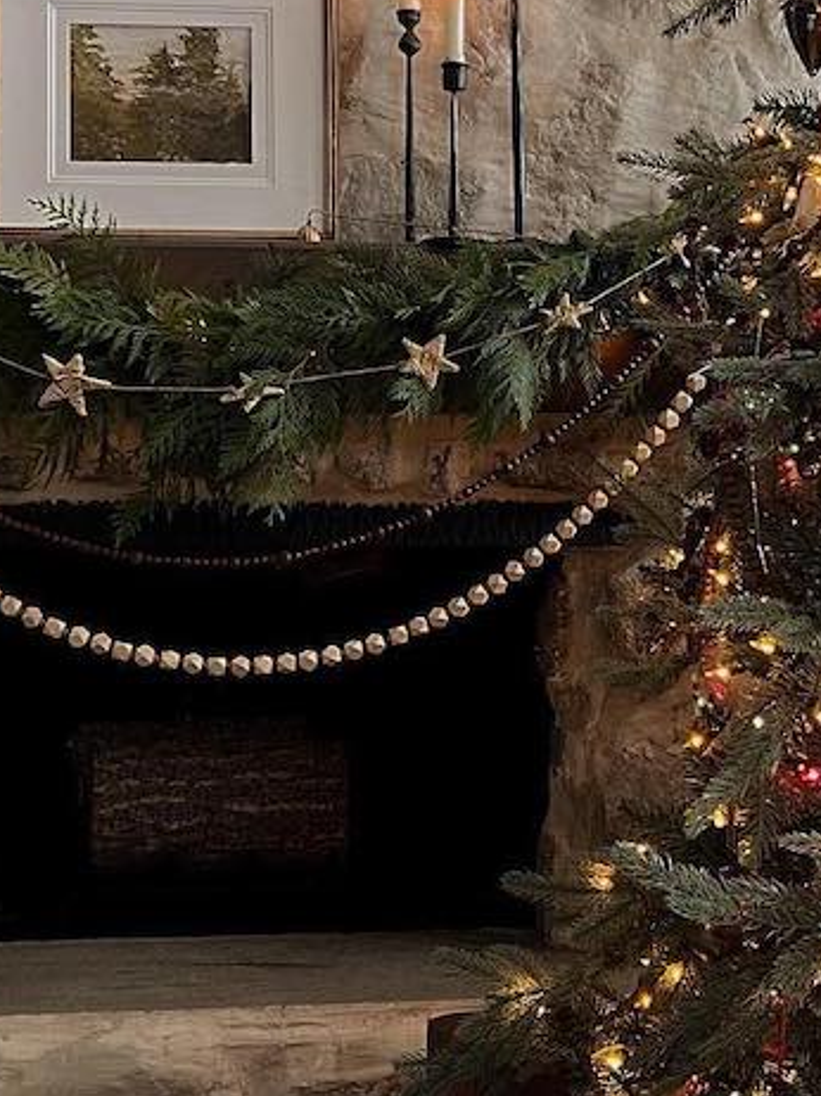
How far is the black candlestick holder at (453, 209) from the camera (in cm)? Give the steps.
Edge pixels: (454, 59), (454, 242)
Physical size: about 23.5 cm
Size in the image = 242 - 59 = 183 px
Focal length: about 2170 px
Depth = focal length * physical size / size in the image = 2170 * 23.5 / 183 = 278.7 cm
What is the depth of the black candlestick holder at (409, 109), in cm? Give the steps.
Edge pixels: (409, 8), (409, 242)
Physical size: about 30.1 cm
Size in the image = 242 - 8 = 234 px
Depth = focal length * physical size / size in the image = 2170 * 30.1 / 234 = 279.1 cm
